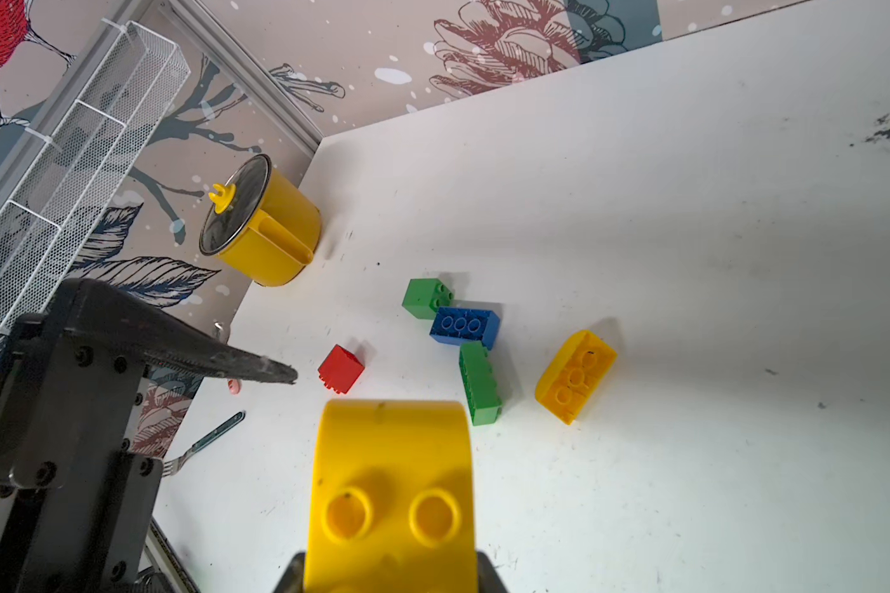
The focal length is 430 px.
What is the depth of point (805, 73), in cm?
33.6
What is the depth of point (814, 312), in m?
0.27
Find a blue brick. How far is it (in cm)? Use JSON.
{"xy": [458, 326], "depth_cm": 42.6}
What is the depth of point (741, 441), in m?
0.27
